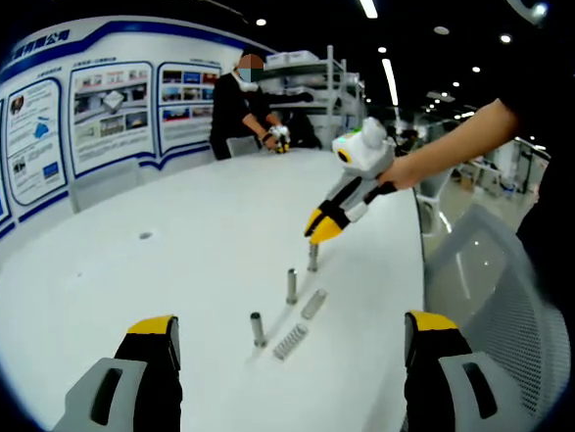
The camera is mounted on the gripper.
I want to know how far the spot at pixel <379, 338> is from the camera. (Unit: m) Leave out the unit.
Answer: 0.216
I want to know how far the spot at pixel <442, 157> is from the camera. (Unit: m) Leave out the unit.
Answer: 0.250
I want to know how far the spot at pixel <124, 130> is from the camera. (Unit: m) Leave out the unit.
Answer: 1.435
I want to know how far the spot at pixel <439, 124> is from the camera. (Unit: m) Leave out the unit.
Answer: 3.851
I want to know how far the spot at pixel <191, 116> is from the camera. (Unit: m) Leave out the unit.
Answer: 2.082
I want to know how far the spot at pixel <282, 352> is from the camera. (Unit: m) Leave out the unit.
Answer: 0.207
